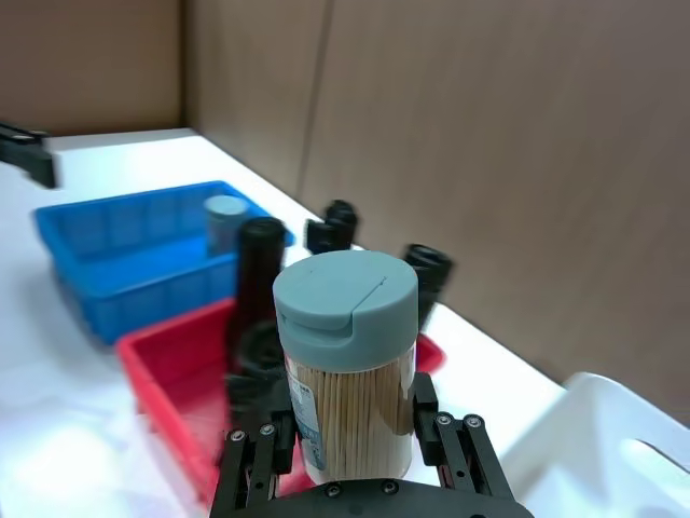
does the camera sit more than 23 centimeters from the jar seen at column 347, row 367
No
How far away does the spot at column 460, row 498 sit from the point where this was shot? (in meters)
0.112 meters
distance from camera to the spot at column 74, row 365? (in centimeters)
39.3 centimeters
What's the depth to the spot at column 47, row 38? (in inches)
27.7 inches
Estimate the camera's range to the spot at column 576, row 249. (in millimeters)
456 millimeters
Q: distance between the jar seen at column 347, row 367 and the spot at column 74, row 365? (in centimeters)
37.4 centimeters
